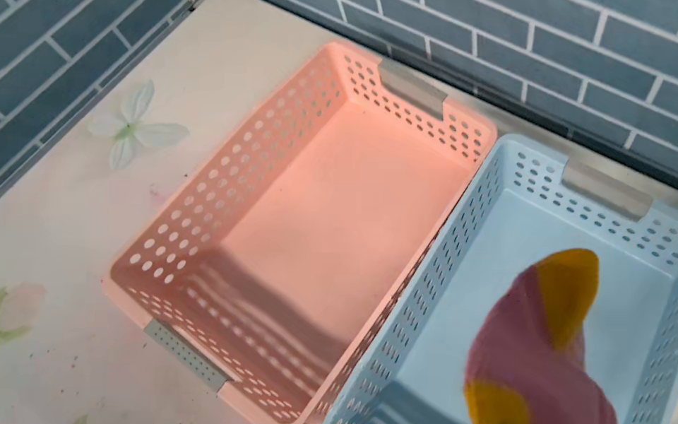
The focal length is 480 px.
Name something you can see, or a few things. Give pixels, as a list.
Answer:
- maroon sock (540, 401)

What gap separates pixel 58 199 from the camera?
61.2 cm

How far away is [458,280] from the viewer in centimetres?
45.8

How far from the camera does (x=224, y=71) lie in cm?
65.2

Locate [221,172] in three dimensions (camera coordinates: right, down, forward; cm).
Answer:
(-10.1, -3.6, 49.4)

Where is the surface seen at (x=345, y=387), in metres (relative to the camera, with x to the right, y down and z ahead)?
(0.009, 0.119, 0.368)

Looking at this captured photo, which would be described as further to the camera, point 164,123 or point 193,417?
point 164,123

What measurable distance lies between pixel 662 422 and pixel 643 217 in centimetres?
15.8

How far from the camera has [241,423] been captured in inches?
18.40

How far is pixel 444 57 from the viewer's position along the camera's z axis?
53.3 cm

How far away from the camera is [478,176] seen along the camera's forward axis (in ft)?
1.339

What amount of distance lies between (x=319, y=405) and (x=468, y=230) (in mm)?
190

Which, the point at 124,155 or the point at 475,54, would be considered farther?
the point at 124,155

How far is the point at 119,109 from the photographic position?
2.122 feet

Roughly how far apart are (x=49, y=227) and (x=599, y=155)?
587 mm

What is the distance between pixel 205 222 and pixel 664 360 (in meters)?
0.430

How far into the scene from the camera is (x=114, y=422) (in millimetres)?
498

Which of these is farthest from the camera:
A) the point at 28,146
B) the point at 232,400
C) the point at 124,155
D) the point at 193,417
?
the point at 28,146
